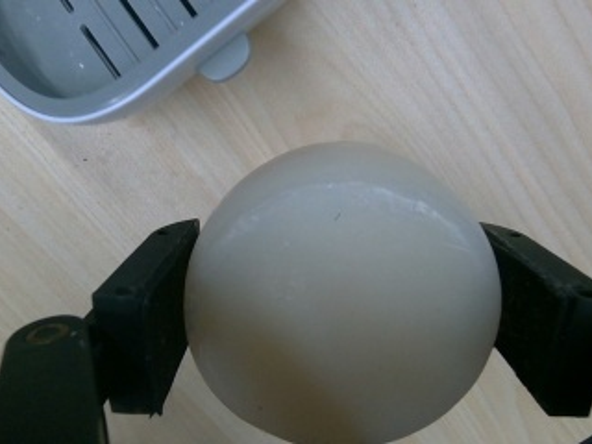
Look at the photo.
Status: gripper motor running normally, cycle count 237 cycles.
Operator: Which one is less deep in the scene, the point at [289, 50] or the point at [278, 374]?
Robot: the point at [278, 374]
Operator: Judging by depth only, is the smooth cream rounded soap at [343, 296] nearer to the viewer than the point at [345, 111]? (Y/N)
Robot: Y
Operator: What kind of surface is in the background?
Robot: A light wood-grain surface
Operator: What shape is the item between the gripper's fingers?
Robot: It is round, with a smooth curved outline.
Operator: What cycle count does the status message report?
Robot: 237 cycles
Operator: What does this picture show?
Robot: A black two-fingered gripper is holding a smooth, pale rounded object over a light wood surface, with part of a grey slotted tray at the upper left.
